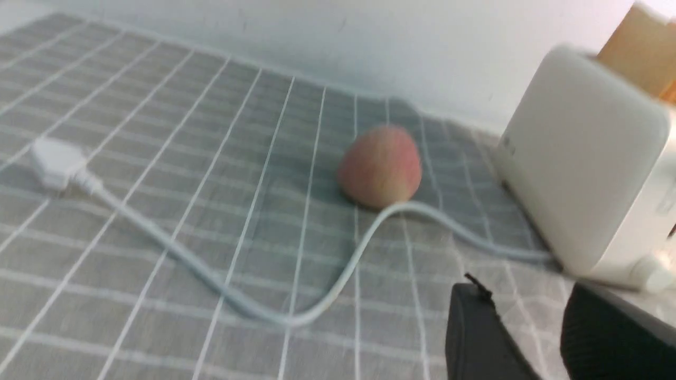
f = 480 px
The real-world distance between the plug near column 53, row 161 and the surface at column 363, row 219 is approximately 24.8 centimeters.
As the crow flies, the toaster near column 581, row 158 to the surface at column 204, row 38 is 54.8 centimeters.
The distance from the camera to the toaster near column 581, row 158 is 44.1 centimeters.
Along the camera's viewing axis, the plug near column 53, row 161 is 33.5 centimeters out.
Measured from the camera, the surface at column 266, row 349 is 29.2 centimeters away.
